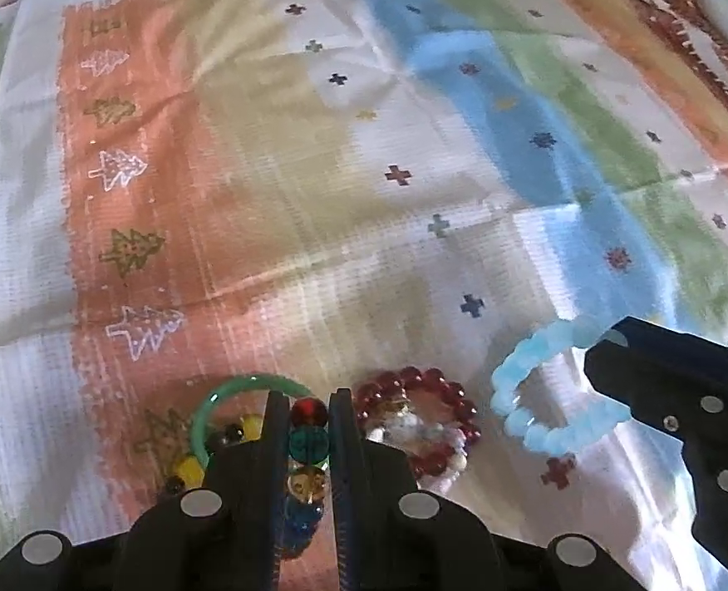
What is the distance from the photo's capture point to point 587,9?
609 millimetres

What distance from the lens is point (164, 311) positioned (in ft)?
0.878

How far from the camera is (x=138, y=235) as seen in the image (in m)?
0.299

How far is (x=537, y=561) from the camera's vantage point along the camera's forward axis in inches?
2.78

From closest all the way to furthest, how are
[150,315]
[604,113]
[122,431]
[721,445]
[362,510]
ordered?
[362,510], [721,445], [122,431], [150,315], [604,113]

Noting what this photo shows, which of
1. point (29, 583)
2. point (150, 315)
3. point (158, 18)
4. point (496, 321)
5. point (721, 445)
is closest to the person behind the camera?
point (29, 583)

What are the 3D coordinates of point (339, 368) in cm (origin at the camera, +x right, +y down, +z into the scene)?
(-1.3, 4.1, 28.1)

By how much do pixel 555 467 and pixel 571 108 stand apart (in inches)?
13.89

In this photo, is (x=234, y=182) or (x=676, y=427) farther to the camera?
(x=234, y=182)

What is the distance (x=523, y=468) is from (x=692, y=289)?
23.3cm

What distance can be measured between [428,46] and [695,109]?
0.386m

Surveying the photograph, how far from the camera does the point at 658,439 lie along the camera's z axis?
0.955ft

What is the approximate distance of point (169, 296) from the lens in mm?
278

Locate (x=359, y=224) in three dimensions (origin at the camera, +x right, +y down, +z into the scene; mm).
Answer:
(-3, -45, 319)

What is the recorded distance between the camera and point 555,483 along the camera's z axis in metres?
0.261

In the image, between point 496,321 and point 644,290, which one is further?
point 644,290

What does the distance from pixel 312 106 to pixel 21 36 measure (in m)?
0.318

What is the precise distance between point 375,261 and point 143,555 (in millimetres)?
260

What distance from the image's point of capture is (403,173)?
14.20 inches

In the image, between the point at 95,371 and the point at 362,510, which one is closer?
the point at 362,510

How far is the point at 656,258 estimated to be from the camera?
371 millimetres

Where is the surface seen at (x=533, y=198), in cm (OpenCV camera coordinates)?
(12.8, -7.2, 36.6)

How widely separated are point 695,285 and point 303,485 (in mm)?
393
